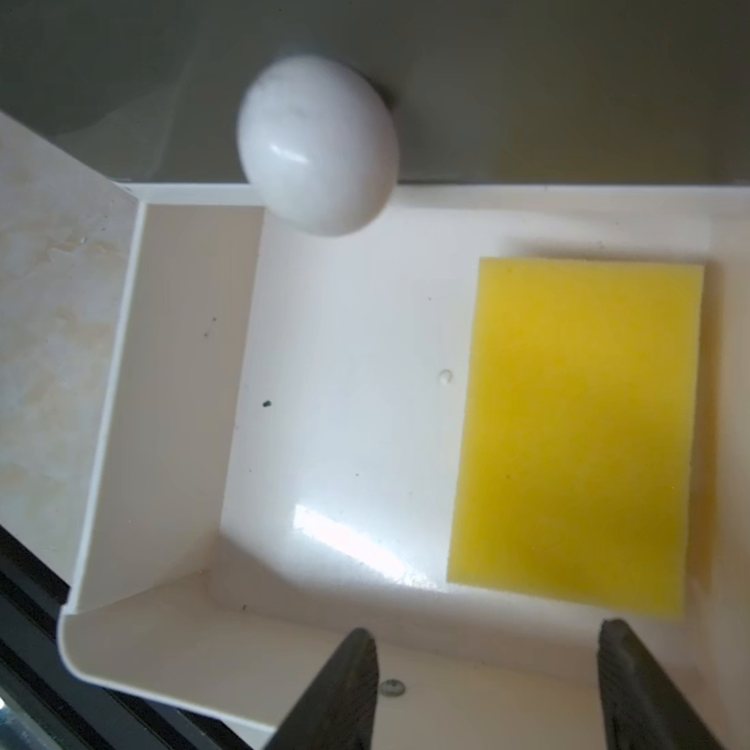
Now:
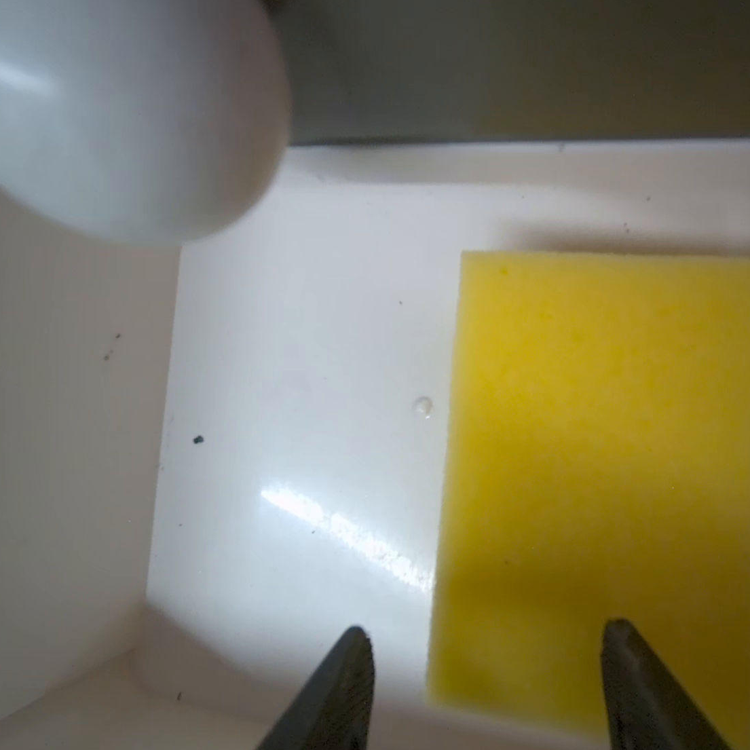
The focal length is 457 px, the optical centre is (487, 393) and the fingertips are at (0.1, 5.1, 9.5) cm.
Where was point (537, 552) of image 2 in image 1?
[530, 471]
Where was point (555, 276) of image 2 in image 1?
[546, 275]
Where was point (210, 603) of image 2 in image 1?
[270, 531]
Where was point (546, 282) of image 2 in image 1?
[540, 279]
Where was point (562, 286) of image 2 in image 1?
[551, 283]
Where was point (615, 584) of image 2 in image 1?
[585, 492]
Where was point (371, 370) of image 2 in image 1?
[407, 350]
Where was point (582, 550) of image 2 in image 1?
[563, 469]
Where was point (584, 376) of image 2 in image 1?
[566, 346]
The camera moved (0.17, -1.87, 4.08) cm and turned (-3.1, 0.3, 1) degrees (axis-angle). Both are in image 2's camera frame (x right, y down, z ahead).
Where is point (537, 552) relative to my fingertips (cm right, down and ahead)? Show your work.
Same point in image 1: (530, 471)
Lens distortion: small
Without the rotation = (530, 471) rotated by (3.1, -0.3, -1) degrees = (528, 445)
Shift in y = 445 - 552 = -107 px
Pixels from centre = 445 - 393 = 52 px
Depth = (focal length * move down - pixels from centre * move ahead) / shift = (457 * (-1.87) - 52 * 4.08) / (-107) = (-854.59 - 212.16) / (-107) = -1066.75 / (-107) = 10.0 cm
Right of the camera ≈ 1.1 cm
Down from the camera ≈ 3.3 cm
Offset = (right, down, depth) - fingertips = (1.1, 3.3, 10.0) - (0.1, 5.1, 9.5) = (1.0, -1.8, 0.5) cm
Between the fingers? maybe
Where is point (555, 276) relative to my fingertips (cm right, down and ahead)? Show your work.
Same point in image 1: (546, 275)
Lens distortion: small, but non-square pixels can throw off triangulation
Depth ≈ 10.4 cm
Right of the camera ≈ 1.5 cm
Down from the camera ≈ -2.5 cm
Offset = (right, down, depth) - fingertips = (1.5, -2.5, 10.4) - (0.1, 5.1, 9.5) = (1.4, -7.6, 0.9) cm
Between the fingers? no
